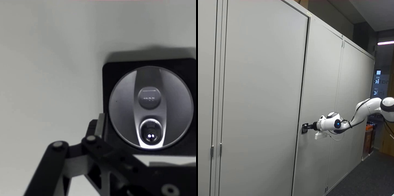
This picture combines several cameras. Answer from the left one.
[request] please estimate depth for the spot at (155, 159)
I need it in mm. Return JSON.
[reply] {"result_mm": 187}
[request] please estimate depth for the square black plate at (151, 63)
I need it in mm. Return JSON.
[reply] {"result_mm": 176}
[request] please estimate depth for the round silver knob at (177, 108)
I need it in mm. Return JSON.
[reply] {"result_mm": 163}
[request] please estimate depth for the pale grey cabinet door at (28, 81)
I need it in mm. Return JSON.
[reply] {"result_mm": 215}
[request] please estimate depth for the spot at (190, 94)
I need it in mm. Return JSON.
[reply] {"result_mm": 161}
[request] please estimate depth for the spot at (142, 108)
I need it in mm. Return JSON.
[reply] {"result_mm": 163}
